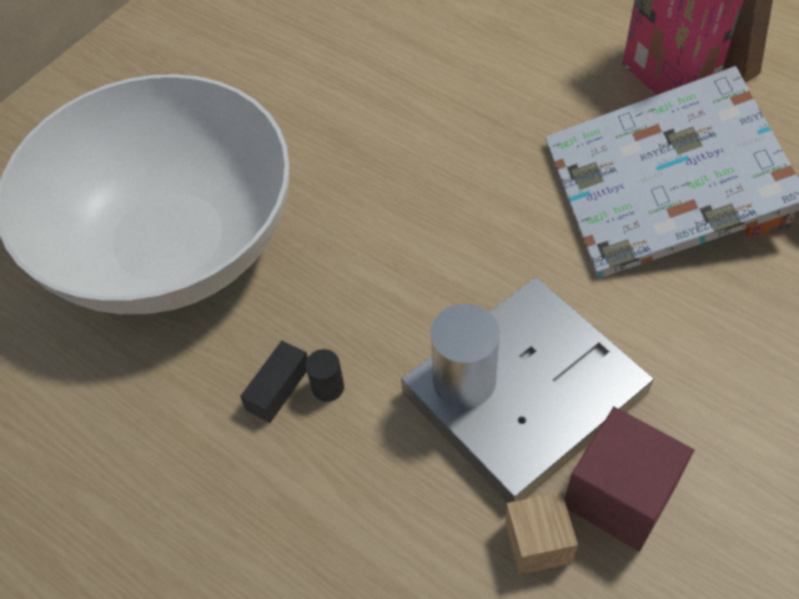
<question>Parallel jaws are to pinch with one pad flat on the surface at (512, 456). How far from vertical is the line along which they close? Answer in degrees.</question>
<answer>0</answer>
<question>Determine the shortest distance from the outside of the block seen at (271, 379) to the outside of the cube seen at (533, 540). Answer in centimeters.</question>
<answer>16</answer>
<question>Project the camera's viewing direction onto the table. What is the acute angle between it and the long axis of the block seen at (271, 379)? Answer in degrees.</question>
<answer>35</answer>
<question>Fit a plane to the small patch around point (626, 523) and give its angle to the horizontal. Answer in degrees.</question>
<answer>90</answer>
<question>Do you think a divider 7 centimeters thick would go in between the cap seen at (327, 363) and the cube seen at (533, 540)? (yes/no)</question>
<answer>Yes</answer>
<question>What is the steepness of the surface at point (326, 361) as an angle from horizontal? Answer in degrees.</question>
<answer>0</answer>
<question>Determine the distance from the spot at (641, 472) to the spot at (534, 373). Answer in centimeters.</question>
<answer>10</answer>
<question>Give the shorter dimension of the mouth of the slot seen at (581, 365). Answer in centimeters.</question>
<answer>1</answer>
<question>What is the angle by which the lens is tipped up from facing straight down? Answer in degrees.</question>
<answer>33</answer>
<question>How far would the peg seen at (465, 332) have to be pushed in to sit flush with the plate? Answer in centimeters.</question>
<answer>6</answer>
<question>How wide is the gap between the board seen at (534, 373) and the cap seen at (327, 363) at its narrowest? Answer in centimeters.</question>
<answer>4</answer>
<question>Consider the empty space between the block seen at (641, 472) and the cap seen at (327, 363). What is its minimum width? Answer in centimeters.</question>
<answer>16</answer>
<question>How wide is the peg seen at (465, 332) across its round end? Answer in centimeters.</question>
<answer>4</answer>
